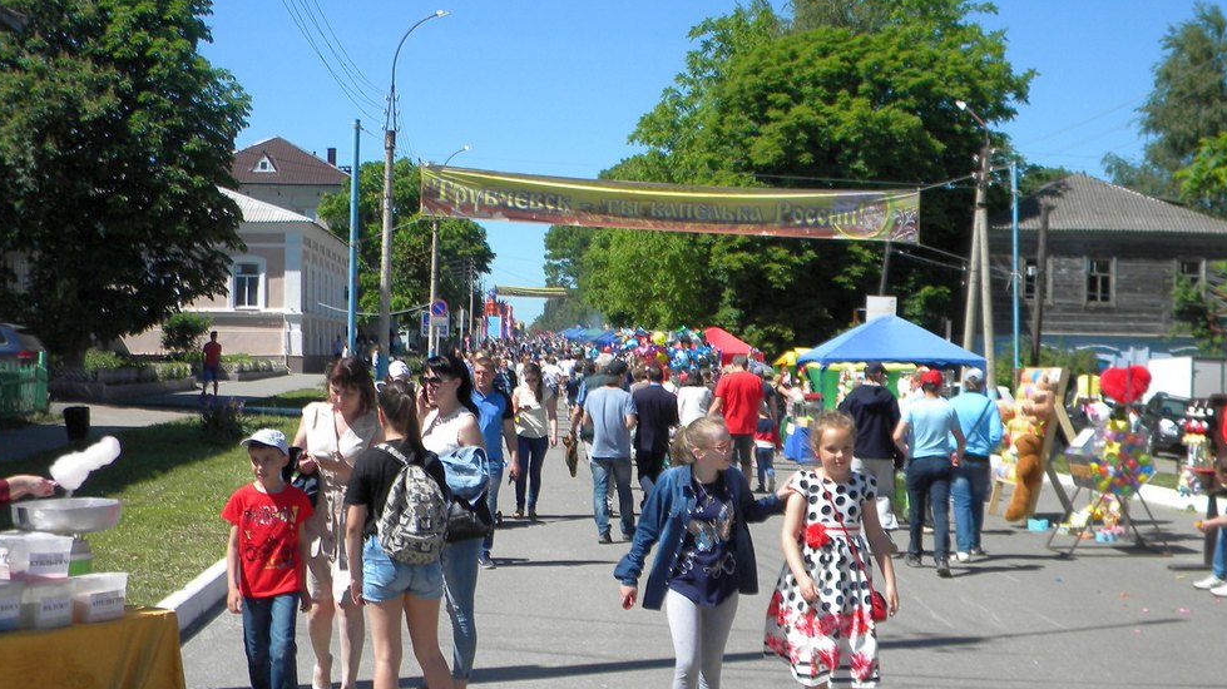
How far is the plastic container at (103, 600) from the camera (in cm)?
574.6
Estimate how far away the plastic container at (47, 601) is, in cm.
555.1
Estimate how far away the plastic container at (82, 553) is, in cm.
582.4
